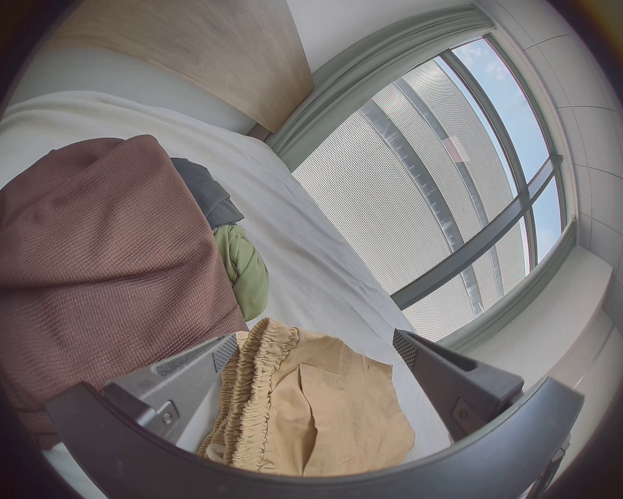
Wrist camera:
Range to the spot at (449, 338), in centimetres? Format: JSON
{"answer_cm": 127.3}

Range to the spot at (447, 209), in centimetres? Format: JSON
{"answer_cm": 106.1}

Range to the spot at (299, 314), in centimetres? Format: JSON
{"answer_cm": 28.5}

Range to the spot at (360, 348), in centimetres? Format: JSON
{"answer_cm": 37.3}

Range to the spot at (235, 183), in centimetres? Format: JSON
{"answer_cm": 36.0}

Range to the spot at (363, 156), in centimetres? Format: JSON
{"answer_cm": 101.1}

